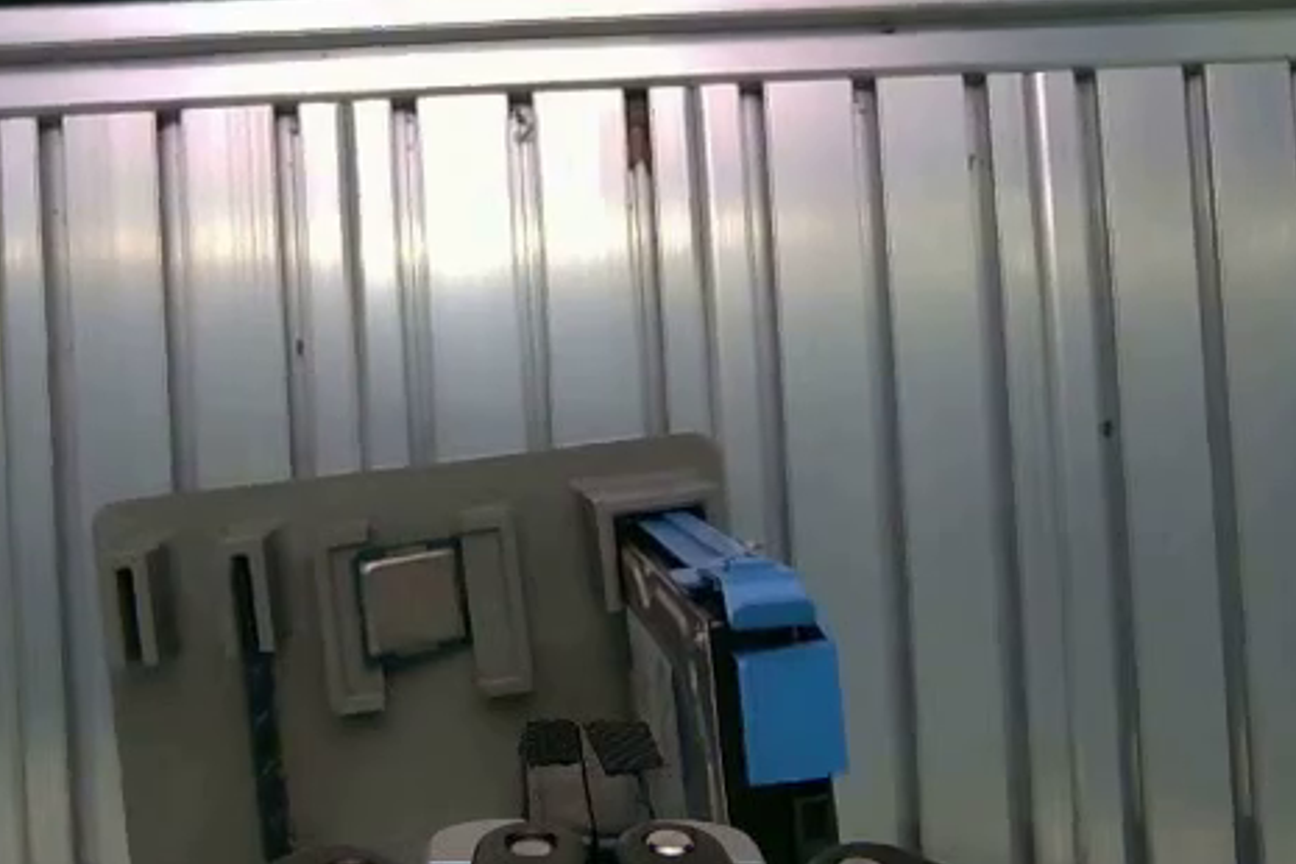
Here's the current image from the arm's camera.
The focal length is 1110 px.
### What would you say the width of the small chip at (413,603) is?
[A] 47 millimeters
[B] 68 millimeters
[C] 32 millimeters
C

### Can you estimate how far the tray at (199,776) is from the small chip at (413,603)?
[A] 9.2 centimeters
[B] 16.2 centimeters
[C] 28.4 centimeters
A

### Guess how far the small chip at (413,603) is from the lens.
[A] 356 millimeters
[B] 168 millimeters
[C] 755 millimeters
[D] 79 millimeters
A

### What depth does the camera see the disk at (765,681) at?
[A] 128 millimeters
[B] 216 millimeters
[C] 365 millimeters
B

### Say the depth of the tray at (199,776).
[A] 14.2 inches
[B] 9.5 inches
A

